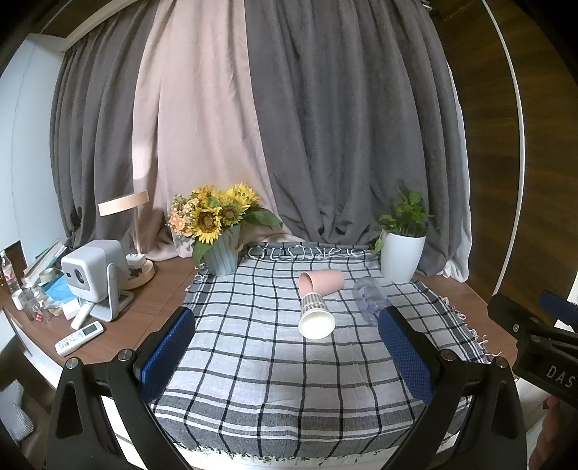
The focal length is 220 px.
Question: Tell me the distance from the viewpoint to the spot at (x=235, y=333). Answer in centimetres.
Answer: 44.1 cm.

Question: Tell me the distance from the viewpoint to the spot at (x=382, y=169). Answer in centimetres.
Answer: 66.3 cm.

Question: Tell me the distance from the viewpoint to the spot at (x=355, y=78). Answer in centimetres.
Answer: 50.9 cm.

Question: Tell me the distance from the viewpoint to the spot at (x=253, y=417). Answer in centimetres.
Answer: 26.0 cm.

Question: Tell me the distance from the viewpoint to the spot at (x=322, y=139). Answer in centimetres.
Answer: 62.9 cm.

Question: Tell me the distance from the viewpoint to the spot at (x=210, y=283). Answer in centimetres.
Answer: 62.6 cm.

